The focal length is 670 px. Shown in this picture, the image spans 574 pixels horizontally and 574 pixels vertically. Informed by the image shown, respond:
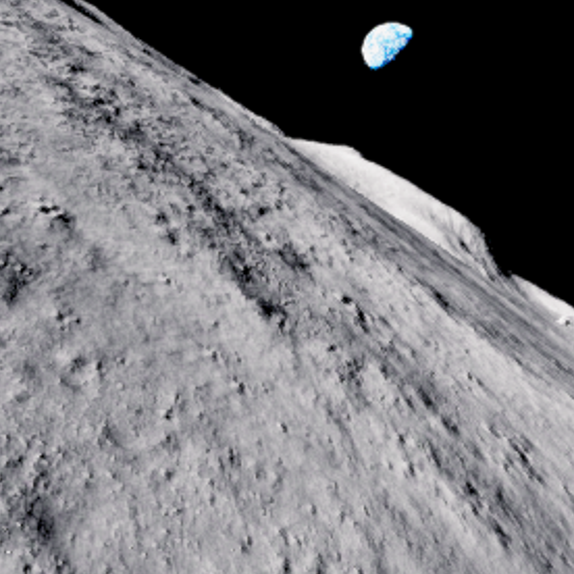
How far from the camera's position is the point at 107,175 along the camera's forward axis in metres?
23.5

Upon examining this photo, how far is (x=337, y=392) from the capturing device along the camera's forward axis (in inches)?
723

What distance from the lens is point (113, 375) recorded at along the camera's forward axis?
1360 centimetres

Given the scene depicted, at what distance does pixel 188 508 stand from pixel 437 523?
6188 millimetres

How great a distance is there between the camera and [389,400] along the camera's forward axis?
19802mm

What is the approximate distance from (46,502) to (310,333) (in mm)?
11540

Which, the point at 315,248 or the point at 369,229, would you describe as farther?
the point at 369,229

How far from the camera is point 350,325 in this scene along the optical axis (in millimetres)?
24017

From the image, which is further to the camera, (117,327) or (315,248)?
(315,248)

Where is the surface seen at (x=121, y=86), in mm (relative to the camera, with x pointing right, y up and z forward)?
(-9944, 12631, 42377)

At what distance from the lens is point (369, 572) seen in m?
12.6

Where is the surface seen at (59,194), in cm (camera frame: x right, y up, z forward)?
(-603, 271, 1965)

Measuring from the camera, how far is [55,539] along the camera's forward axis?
9.91m

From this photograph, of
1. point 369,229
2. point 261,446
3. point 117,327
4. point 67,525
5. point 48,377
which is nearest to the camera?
point 67,525

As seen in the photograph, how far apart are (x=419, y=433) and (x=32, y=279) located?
34.2 feet

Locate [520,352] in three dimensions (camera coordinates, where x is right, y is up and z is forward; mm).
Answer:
(13874, -3817, 38577)

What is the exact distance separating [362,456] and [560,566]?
5490mm

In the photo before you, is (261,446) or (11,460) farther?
(261,446)

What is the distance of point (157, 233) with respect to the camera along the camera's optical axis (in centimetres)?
2127

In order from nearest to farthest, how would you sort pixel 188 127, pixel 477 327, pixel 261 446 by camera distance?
pixel 261 446
pixel 477 327
pixel 188 127

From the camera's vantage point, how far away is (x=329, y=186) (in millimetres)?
70905

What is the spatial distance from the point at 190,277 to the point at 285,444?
6.59m

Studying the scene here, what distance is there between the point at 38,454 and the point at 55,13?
187 feet
